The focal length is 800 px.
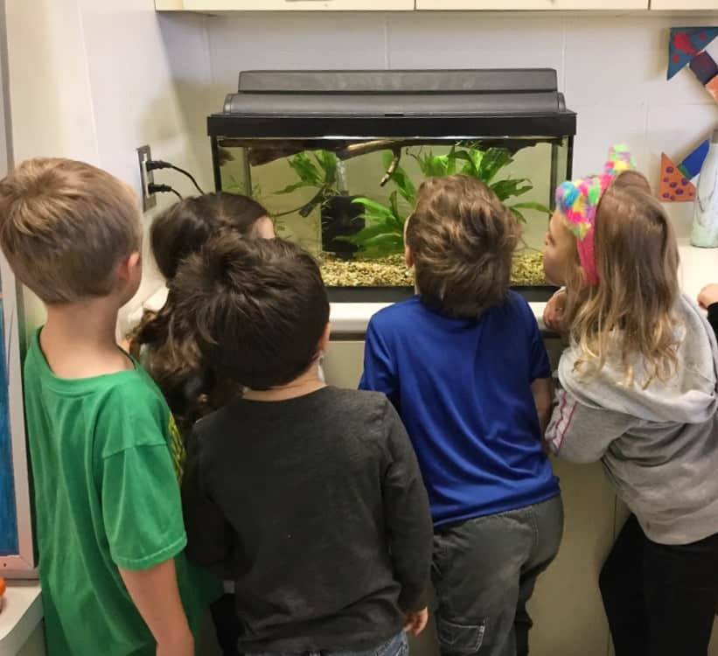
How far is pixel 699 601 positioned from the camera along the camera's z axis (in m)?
1.36

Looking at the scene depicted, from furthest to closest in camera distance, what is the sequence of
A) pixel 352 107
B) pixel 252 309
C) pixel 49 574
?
pixel 352 107
pixel 49 574
pixel 252 309

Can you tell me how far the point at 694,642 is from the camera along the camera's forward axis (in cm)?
139

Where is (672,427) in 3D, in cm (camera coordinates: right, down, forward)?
(49, 15, 125)

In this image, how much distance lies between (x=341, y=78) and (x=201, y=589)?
99cm

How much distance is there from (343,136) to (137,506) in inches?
31.6

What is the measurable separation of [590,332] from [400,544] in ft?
1.38

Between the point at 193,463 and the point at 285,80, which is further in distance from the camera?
the point at 285,80

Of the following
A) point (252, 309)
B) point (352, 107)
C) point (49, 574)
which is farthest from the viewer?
point (352, 107)

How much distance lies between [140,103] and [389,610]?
41.6 inches

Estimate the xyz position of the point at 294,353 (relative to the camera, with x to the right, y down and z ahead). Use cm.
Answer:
(-8, 3, 96)

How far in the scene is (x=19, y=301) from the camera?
1106mm

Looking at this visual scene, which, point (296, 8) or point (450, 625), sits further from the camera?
point (296, 8)

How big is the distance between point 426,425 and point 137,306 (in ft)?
1.98

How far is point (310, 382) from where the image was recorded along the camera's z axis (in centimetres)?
101

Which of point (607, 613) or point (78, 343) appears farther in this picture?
point (607, 613)

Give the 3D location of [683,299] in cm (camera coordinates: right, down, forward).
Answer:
(49, -4, 122)

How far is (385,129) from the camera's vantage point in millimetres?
1455

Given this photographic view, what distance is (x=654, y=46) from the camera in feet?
6.22

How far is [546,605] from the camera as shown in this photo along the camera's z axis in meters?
1.57

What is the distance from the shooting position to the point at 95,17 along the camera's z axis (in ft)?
4.33

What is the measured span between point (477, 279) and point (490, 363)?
0.14 metres

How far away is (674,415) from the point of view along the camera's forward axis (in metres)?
1.19
